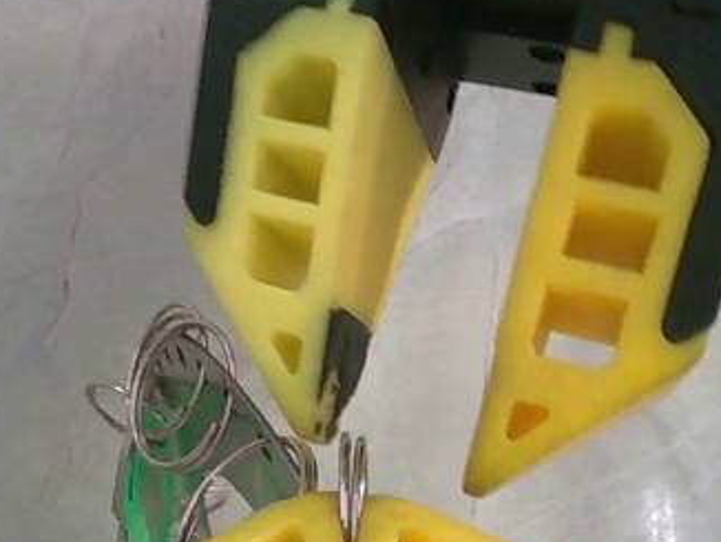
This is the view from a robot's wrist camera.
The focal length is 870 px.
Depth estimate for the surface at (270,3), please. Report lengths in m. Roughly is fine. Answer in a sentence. From where the picture was taken, the surface at (270,3) is about 0.12 m away.
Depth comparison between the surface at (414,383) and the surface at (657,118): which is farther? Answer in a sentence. Of the surface at (414,383) and the surface at (657,118), the one with the larger depth is the surface at (414,383).
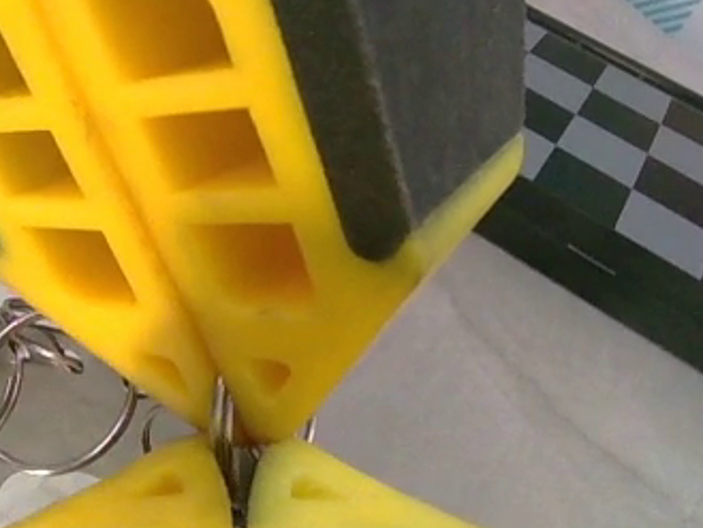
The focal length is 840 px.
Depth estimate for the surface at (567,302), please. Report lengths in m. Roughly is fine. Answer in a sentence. From where the picture was taken, the surface at (567,302) is about 0.40 m away.
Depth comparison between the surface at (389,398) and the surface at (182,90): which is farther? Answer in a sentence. Of the surface at (389,398) and the surface at (182,90), the one with the larger depth is the surface at (389,398).
